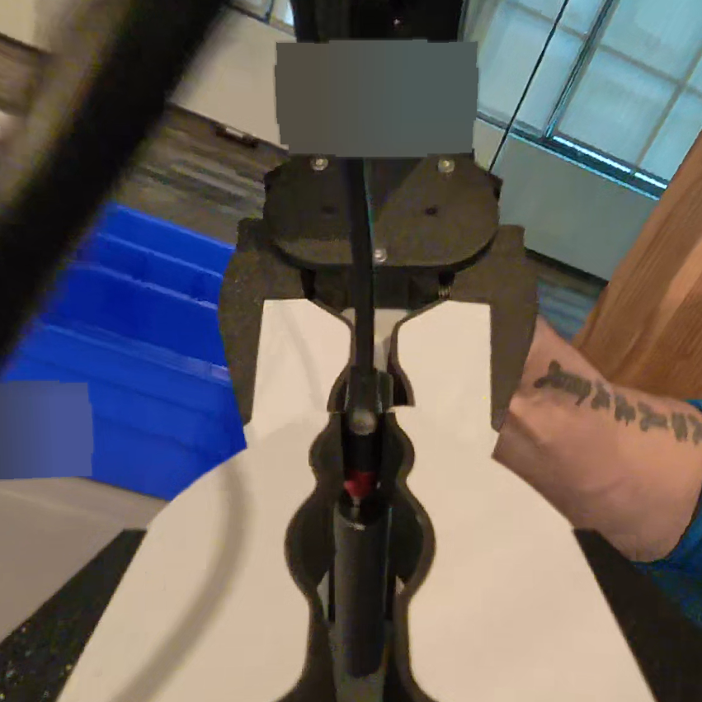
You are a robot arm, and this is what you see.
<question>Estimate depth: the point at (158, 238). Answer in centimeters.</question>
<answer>53.8 centimeters</answer>
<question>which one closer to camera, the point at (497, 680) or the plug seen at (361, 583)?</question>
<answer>the point at (497, 680)</answer>
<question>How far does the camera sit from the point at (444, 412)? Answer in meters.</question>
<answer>0.178 meters</answer>
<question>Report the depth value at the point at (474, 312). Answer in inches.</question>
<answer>7.7 inches</answer>
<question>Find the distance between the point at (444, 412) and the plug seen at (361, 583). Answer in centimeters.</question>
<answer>5.7 centimeters</answer>
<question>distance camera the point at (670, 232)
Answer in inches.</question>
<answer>32.9 inches</answer>
